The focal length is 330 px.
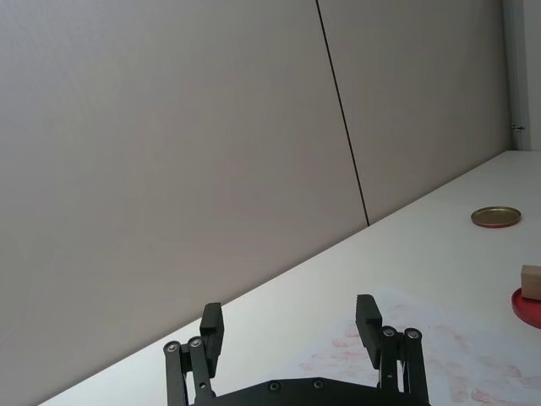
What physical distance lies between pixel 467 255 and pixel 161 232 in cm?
42.0

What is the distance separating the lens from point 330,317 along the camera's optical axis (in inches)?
16.19

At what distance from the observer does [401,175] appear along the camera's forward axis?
2.141ft

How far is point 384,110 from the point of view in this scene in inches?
23.95

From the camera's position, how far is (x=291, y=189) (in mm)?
538

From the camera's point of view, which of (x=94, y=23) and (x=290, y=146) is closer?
(x=94, y=23)

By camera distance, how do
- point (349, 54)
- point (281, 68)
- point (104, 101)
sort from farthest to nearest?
point (349, 54)
point (281, 68)
point (104, 101)

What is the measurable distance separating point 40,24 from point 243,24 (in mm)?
245

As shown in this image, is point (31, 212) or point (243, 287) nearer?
point (31, 212)

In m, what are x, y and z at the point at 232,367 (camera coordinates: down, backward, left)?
(0.192, -0.375, 0.044)

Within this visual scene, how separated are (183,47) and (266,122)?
0.499 feet

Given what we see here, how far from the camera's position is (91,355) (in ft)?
1.402

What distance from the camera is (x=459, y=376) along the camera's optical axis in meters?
0.289

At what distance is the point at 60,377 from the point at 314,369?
0.320m

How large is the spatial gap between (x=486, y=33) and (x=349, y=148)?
1.457ft

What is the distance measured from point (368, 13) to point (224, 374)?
1.936ft

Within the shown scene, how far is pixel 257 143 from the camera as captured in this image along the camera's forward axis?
501mm

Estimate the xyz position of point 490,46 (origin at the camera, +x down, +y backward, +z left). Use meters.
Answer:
(-0.334, -0.725, -0.481)

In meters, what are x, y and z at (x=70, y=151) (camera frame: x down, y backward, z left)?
(-0.054, -0.389, 0.237)

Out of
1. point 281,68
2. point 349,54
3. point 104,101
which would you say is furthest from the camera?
point 349,54

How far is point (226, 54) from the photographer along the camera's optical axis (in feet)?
1.516

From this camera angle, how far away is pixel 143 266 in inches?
17.54

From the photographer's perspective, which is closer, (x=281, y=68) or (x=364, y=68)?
(x=281, y=68)
